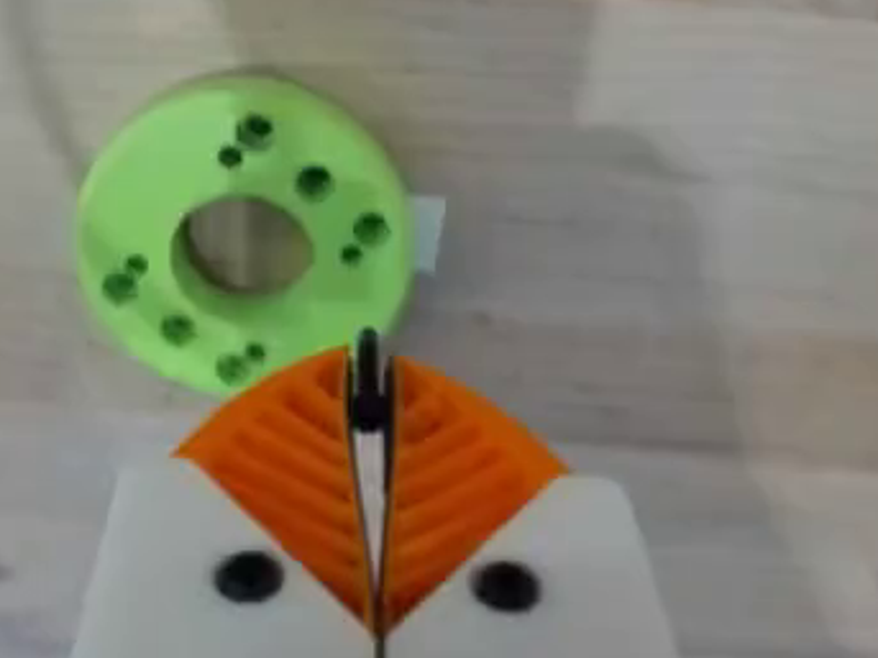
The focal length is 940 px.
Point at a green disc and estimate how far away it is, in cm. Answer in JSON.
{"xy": [236, 139], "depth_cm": 22.9}
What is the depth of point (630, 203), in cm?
25.8
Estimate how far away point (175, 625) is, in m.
0.130
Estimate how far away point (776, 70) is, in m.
0.240
